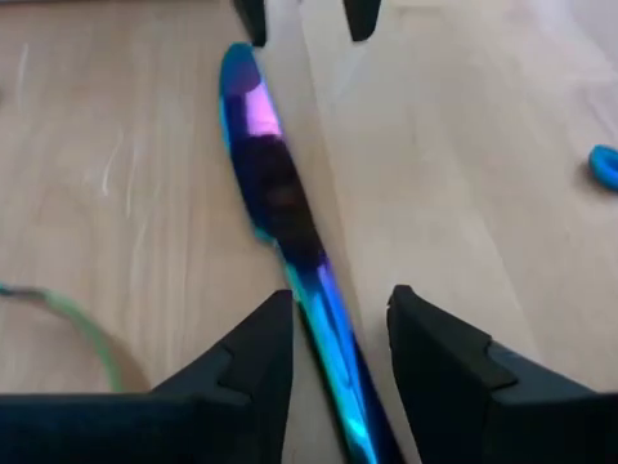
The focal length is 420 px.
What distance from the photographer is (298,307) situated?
0.115 m

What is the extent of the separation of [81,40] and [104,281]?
0.127 meters

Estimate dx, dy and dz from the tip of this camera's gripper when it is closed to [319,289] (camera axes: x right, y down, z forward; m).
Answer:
(-0.004, -0.003, 0.006)

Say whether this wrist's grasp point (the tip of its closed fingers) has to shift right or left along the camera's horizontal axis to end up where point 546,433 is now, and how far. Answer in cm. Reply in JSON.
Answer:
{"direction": "right", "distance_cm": 2.0}

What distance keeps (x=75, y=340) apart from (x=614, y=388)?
141mm

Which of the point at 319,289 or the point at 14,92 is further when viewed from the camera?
the point at 14,92

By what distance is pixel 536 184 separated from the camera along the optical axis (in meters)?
0.151

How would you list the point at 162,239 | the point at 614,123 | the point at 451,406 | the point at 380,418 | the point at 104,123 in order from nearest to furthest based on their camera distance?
the point at 451,406 → the point at 380,418 → the point at 162,239 → the point at 104,123 → the point at 614,123

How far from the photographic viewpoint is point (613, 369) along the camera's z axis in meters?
0.113

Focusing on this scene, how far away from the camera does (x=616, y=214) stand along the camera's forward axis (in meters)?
0.145

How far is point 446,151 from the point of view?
0.158 m

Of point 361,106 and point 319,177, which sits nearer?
point 319,177

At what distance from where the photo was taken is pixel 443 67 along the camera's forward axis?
18.9 cm

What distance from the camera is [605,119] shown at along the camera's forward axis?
0.577ft

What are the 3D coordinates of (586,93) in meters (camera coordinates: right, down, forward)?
(0.121, -0.061, 0.185)

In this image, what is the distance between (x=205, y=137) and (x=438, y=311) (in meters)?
0.104

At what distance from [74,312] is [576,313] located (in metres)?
0.141

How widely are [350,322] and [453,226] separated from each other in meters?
0.050

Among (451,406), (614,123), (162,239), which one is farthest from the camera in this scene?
(614,123)

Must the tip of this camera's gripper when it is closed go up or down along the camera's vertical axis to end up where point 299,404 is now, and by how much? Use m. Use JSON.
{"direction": "down", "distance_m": 0.023}

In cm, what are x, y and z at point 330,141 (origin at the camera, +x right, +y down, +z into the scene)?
(0.8, -3.4, 15.6)

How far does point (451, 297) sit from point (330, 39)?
0.445 feet

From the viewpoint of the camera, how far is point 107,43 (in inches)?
7.19

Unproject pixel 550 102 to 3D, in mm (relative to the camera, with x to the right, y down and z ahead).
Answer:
(102, -55, 180)

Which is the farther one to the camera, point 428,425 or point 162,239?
point 162,239

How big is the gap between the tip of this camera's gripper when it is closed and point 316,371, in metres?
0.018

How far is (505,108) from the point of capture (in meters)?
0.175
